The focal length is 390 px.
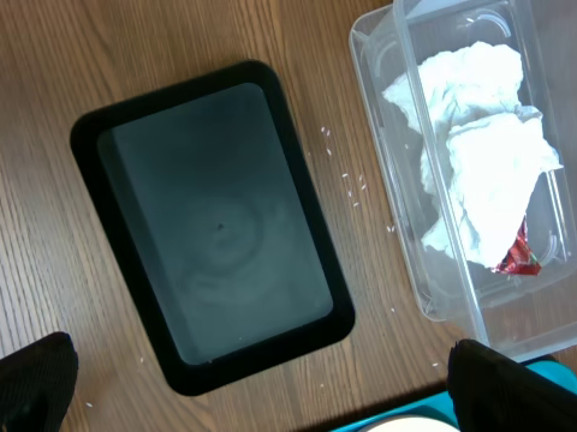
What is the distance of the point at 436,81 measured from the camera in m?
0.394

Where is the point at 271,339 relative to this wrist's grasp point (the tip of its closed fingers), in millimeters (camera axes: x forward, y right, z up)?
(309, -12, -94)

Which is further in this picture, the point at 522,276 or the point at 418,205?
the point at 522,276

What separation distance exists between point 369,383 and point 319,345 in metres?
0.079

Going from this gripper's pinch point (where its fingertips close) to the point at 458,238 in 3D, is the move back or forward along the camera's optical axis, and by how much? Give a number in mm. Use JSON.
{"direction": "forward", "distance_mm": 227}

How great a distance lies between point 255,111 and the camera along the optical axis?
37.7cm

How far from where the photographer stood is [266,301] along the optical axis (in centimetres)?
39.9

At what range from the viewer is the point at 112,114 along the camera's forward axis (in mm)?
350

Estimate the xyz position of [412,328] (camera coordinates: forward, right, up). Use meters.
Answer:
(0.432, 0.134, -0.122)

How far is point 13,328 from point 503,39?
1.866 feet

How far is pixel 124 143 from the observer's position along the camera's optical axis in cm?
35.9

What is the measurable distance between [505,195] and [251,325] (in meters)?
0.272

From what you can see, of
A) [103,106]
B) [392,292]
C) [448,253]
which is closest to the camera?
[103,106]

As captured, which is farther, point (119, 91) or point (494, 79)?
point (494, 79)

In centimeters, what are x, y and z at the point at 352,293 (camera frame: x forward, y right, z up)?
(41.6, 6.7, -8.2)

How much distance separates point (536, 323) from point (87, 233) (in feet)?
1.629

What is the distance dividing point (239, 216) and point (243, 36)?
0.568 feet

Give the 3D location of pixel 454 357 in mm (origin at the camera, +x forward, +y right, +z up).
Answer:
(97, 40, -34)

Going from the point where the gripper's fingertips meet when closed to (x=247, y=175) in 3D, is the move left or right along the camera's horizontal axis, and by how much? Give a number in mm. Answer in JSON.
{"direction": "left", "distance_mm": 34}

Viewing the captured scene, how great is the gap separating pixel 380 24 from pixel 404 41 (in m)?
0.085

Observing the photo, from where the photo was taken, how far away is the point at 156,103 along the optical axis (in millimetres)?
358

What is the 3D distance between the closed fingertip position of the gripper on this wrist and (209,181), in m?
0.298

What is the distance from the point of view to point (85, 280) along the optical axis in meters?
0.366

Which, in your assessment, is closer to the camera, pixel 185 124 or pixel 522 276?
pixel 185 124

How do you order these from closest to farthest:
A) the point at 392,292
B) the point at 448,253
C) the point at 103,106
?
the point at 103,106 < the point at 448,253 < the point at 392,292

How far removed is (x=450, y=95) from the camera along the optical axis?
1.283 feet

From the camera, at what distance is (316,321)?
410 millimetres
